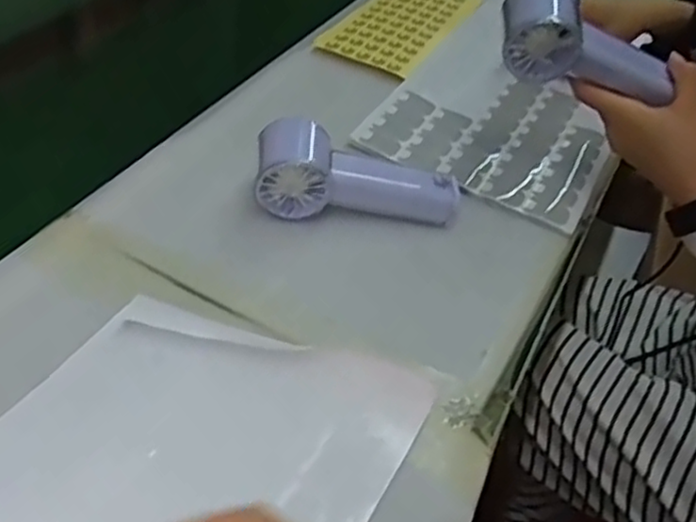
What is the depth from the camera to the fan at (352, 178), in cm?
56.7
